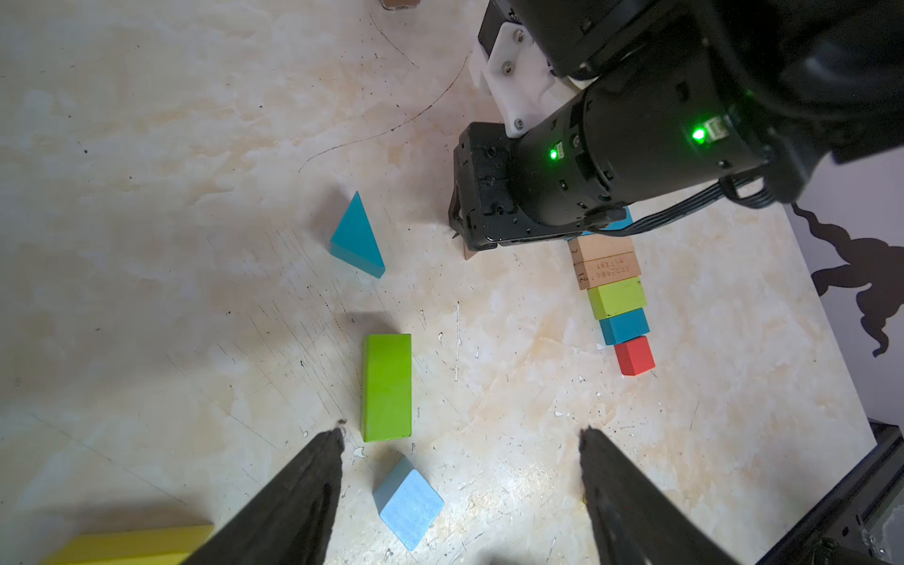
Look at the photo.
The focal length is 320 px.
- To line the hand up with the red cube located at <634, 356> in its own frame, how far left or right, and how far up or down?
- 172 millimeters to the right, 117 millimeters down
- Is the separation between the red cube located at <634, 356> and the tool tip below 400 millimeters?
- Yes
